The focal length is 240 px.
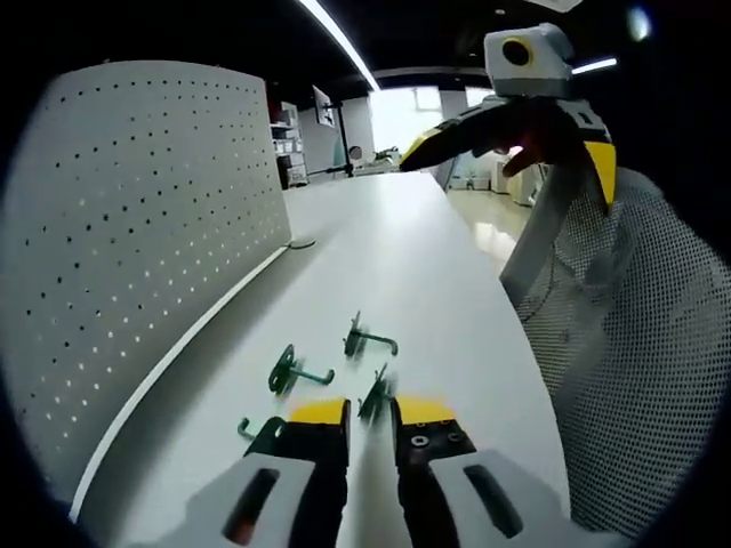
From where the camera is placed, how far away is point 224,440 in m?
0.127

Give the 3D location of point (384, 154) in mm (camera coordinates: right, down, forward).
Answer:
(257, -2054, 3464)

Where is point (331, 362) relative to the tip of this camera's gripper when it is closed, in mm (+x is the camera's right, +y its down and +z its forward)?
(-28, 15, 70)

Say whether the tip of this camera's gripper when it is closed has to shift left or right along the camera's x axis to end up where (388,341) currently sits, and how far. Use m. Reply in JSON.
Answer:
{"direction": "right", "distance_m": 0.020}

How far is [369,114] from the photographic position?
14.683 ft

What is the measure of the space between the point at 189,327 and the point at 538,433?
360mm

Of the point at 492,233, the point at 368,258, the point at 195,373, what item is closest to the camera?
the point at 195,373

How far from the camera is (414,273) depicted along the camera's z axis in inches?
12.21

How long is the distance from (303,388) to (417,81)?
6107mm

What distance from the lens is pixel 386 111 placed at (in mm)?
4413

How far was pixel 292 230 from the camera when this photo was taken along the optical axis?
58.9 cm

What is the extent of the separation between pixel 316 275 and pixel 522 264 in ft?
0.892

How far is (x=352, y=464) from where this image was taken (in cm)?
11.5

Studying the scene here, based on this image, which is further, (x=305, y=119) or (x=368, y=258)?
(x=305, y=119)

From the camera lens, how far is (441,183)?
1.044 meters

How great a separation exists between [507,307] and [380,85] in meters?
5.907

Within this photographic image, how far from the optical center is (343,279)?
321 millimetres

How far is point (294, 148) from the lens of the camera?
3777 millimetres

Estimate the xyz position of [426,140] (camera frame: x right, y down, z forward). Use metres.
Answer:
(0.044, -0.108, 0.157)

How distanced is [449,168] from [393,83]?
5.069 metres

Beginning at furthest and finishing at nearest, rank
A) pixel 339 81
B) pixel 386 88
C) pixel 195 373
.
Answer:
pixel 386 88 > pixel 339 81 > pixel 195 373

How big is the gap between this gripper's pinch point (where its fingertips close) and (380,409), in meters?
0.044

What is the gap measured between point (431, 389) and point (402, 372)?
0.089 feet

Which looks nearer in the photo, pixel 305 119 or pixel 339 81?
pixel 339 81

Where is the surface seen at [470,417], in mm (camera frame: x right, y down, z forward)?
(67, 87, 131)

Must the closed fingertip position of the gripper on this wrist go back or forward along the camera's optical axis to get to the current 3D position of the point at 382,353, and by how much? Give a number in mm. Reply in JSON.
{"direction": "forward", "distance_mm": 72}

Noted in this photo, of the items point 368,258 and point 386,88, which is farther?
point 386,88
